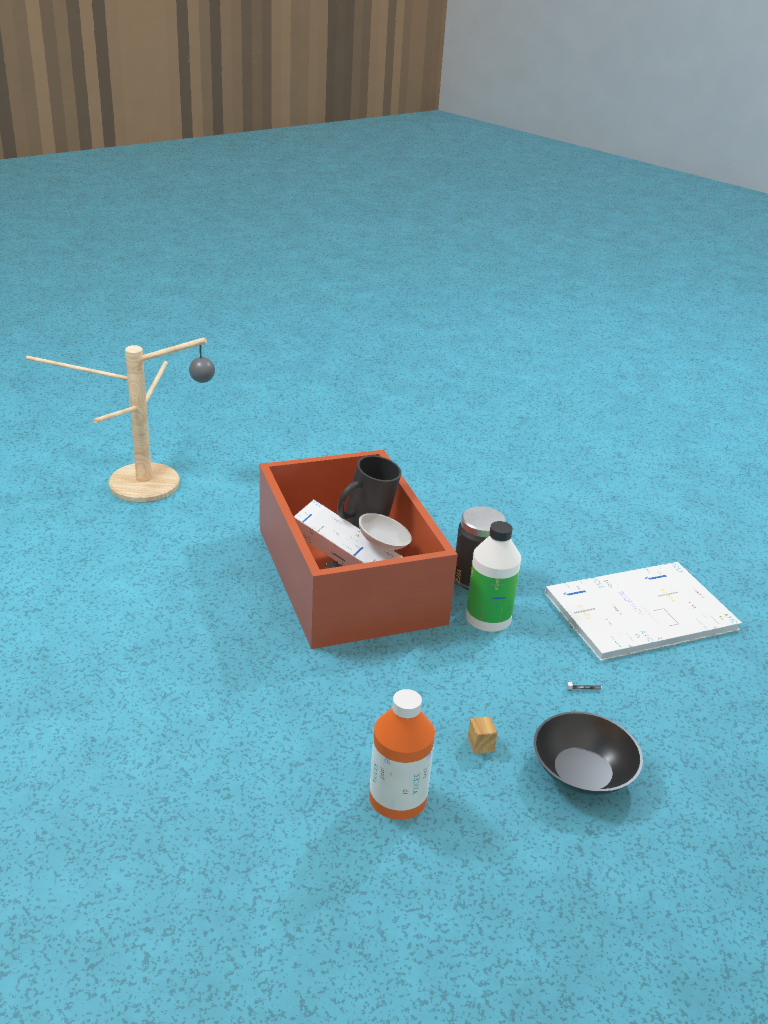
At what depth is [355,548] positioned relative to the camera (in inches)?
54.98

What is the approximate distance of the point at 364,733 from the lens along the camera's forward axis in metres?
1.203

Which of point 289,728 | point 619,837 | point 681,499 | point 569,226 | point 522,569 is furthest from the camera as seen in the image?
point 569,226

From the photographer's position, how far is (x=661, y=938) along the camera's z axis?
987 millimetres

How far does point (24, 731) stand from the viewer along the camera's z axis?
1.173m

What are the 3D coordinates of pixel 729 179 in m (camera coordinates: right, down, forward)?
(1.312, -1.263, 3.777)

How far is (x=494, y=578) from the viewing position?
1338 mm

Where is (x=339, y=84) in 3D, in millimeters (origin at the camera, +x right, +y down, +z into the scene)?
(-191, -1839, 4278)

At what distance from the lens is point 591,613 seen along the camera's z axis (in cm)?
141.2

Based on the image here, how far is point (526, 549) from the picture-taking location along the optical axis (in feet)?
5.137

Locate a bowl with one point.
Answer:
(587,752)

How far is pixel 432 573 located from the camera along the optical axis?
4.369ft

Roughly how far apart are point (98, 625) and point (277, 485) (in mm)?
319

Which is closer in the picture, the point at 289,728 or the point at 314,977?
the point at 314,977

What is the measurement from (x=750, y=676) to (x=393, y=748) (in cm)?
56.6

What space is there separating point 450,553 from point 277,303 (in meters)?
1.275

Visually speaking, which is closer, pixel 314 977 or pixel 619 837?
pixel 314 977

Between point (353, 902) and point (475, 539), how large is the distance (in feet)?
1.854
